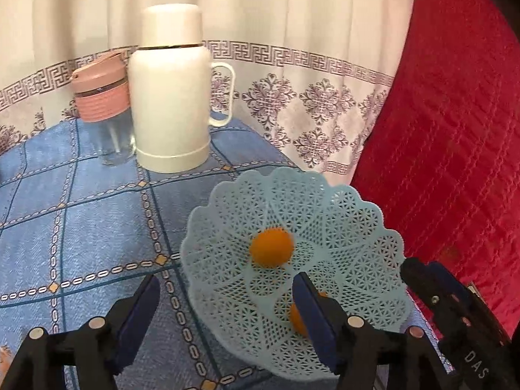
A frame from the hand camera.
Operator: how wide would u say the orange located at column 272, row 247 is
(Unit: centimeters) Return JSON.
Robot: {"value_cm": 4.3}
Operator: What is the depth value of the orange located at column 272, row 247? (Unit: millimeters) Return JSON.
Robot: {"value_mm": 206}
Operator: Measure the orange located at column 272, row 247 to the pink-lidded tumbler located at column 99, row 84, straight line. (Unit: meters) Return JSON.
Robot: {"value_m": 0.289}
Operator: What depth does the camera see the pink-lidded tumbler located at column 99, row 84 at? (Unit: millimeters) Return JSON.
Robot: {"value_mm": 227}
